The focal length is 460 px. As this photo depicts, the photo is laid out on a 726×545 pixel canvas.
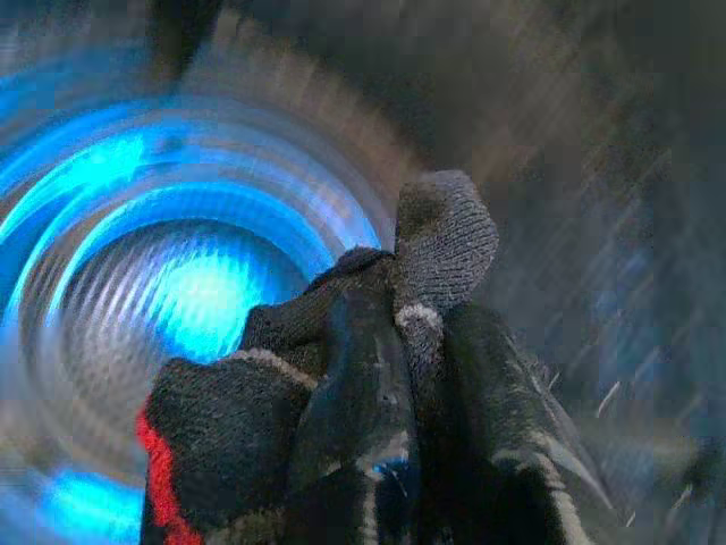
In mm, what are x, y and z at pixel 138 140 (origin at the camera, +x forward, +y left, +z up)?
(514, 253, 146)

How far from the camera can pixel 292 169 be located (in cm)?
58.4

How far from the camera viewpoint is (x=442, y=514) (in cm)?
6.8

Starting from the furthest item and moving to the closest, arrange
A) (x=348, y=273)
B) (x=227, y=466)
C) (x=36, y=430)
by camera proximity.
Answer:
(x=36, y=430), (x=348, y=273), (x=227, y=466)

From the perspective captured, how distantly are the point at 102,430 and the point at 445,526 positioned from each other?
1.762ft

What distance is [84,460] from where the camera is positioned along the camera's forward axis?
47.6cm

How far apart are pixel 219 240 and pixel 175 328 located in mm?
117

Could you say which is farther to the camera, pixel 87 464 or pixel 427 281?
pixel 87 464

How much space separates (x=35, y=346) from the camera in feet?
1.566

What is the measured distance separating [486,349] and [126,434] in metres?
0.541

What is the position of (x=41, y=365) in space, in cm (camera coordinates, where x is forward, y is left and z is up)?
(47.9, 33.8, -9.7)

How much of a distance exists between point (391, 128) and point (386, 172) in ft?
0.175

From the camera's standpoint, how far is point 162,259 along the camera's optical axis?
1.785 feet

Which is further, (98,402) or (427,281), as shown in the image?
(98,402)

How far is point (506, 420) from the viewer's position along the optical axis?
0.191 ft

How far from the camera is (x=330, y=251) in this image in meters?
0.596

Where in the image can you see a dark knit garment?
[386,385]

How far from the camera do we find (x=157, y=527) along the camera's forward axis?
6.8 cm
